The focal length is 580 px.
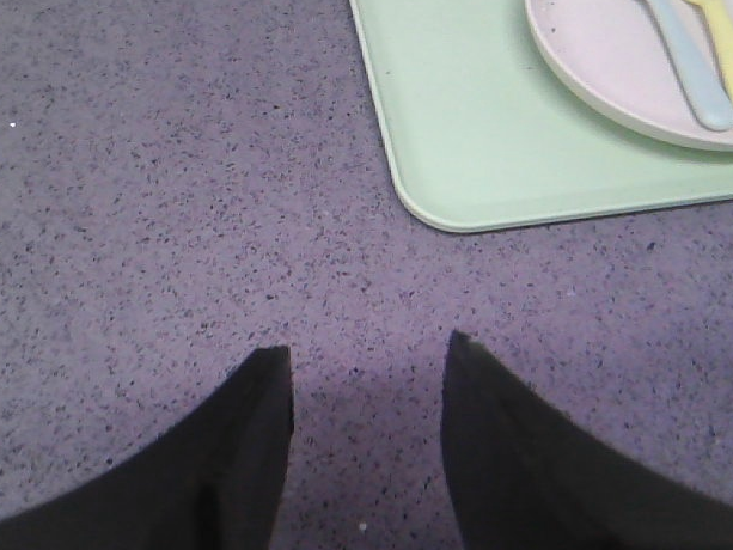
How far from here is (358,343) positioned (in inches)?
10.43

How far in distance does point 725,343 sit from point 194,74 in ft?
1.001

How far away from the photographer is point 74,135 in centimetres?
30.6

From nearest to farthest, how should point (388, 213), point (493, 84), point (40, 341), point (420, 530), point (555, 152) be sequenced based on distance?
point (420, 530), point (40, 341), point (388, 213), point (555, 152), point (493, 84)

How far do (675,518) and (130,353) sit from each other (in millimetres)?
236

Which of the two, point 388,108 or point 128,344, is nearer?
point 128,344

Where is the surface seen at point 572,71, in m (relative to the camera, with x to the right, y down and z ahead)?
(0.119, -0.118, 0.335)

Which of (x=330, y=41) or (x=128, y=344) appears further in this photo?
(x=330, y=41)

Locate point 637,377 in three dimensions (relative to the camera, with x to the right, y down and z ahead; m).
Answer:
(0.120, 0.045, 0.265)

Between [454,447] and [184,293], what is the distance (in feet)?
0.629

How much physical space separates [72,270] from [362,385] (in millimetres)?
144

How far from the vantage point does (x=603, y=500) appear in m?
0.067

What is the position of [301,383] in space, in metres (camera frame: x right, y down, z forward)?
(-0.028, 0.047, 0.256)

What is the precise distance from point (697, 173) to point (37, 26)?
38.0 centimetres

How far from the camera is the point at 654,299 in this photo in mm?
282

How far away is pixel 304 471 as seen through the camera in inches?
9.46

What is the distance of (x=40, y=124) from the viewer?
308 millimetres

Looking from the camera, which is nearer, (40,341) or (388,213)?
(40,341)

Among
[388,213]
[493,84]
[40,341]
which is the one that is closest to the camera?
[40,341]

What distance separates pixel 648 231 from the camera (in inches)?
11.75

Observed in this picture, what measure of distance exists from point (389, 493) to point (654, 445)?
0.114 metres

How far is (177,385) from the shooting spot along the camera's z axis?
0.828 feet

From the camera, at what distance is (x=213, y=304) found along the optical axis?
0.269 m
